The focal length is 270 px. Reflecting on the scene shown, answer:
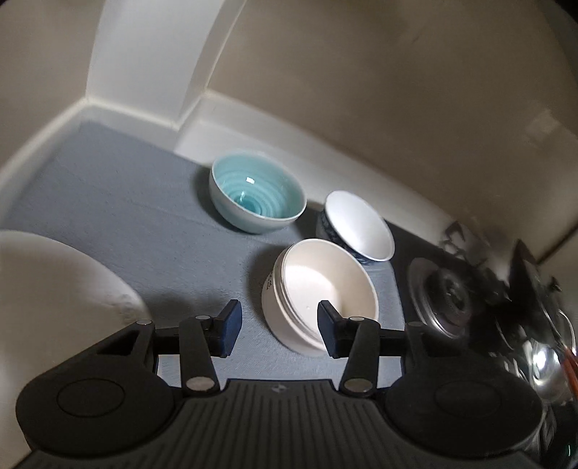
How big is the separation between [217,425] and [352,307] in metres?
0.277

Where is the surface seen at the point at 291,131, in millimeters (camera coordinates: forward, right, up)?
(454, 11, 196)

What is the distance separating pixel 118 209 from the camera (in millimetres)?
239

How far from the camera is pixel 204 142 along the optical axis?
0.391 meters

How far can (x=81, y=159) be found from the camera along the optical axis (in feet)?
0.774

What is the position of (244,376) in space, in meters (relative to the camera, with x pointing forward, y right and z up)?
(0.210, -0.036, -0.119)

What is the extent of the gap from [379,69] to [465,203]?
45.0cm

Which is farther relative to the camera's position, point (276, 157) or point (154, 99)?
point (276, 157)

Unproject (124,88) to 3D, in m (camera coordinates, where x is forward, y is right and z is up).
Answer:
(0.247, -0.200, 0.188)

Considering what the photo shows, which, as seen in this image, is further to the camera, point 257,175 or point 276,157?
point 276,157

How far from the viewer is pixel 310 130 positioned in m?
0.465

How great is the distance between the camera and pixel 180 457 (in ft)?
0.113

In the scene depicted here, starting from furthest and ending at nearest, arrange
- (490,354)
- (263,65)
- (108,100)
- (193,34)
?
(490,354) > (263,65) > (108,100) > (193,34)

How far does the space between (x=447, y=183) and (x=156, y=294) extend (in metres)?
0.643

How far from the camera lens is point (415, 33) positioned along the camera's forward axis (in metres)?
0.309

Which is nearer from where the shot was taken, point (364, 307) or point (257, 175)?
point (364, 307)

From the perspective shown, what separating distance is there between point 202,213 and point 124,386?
261 millimetres

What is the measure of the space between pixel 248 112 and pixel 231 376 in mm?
403

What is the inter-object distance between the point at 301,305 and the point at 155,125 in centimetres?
28.3

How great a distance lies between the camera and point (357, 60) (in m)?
0.360

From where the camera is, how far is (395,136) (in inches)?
18.54

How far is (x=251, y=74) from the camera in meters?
0.381

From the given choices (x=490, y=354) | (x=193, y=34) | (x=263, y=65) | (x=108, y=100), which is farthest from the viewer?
(x=490, y=354)
